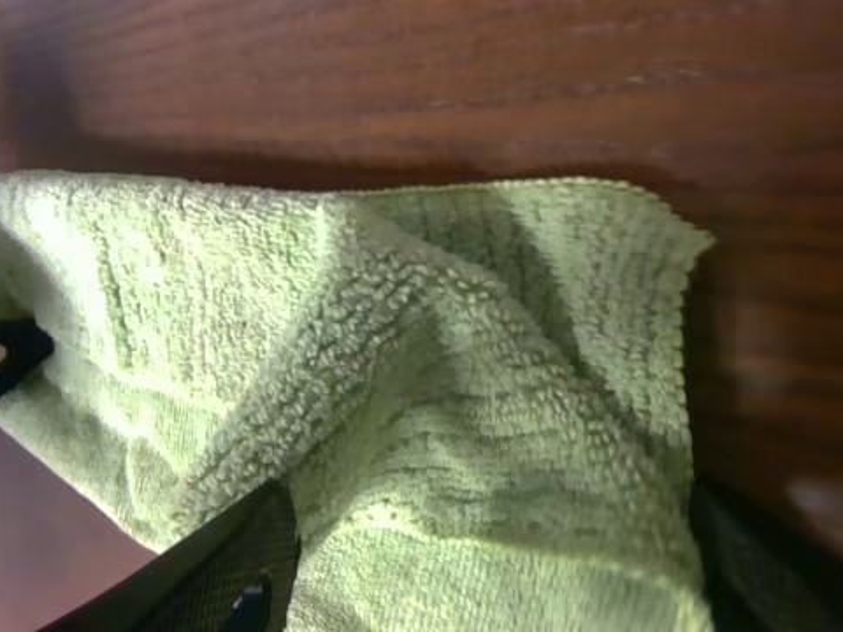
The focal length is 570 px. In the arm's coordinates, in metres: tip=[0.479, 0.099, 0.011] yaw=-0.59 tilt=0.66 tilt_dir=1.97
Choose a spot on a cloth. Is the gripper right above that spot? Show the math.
Cloth: pixel (399, 350)
Going straight down, the gripper lands at: (507, 501)
Gap right in the picture ≈ -0.017 m
Gap up in the picture ≈ 0.027 m
Picture right, in the arm's axes = (cos(yaw), sin(yaw)) = (cos(-0.59), sin(-0.59)) = (0.831, -0.556)
Picture up, in the arm's axes = (-sin(yaw), cos(yaw)) = (0.556, 0.831)
Move = gap right × picture right + gap up × picture up = -0.017 × (0.831, -0.556) + 0.027 × (0.556, 0.831) = (0.001, 0.032) m
Goal = tip + move = (0.479, 0.099) + (0.001, 0.032) = (0.480, 0.131) m
Length of the move = √(0.001² + 0.032²) = 0.032 m
Lined up (within 0.02 m)? 0.032 ≥ 0.02, so no
